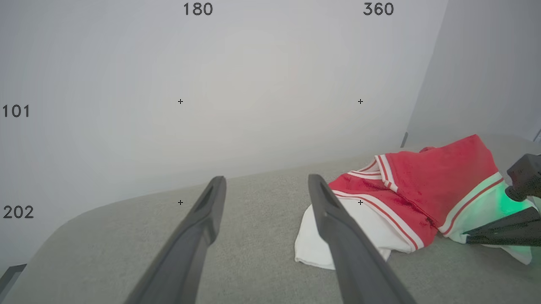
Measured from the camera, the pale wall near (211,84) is 479 millimeters away.
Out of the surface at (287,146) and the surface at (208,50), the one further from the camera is the surface at (287,146).
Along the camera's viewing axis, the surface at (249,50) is 464 millimeters out.
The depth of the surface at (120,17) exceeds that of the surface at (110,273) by 142 millimeters.
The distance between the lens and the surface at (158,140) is 513 millimeters.
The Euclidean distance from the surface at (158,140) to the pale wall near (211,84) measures 194 millimeters.
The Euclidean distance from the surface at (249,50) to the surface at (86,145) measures 435 millimeters.
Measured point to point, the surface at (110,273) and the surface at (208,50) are 417 millimeters apart.
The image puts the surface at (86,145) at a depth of 471 millimeters.
